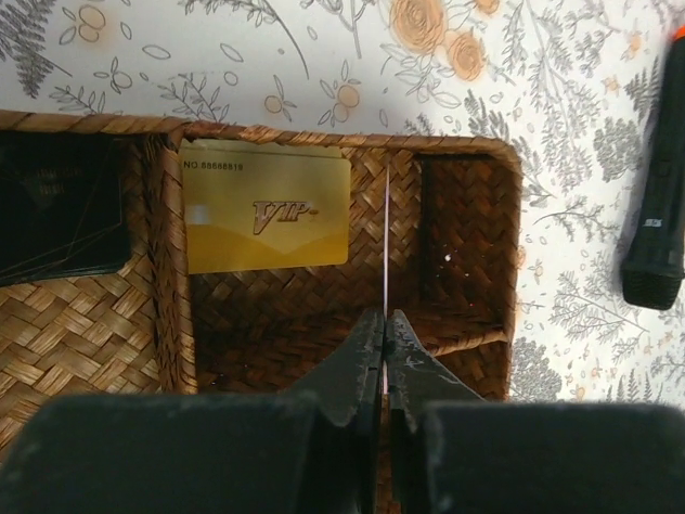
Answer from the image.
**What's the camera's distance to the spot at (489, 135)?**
0.299 m.

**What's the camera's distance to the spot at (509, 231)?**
0.218 m.

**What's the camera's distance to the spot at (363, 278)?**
0.269 m.

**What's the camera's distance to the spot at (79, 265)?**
0.199 m.

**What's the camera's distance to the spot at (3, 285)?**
0.189 m.

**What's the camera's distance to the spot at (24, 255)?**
0.190 m.

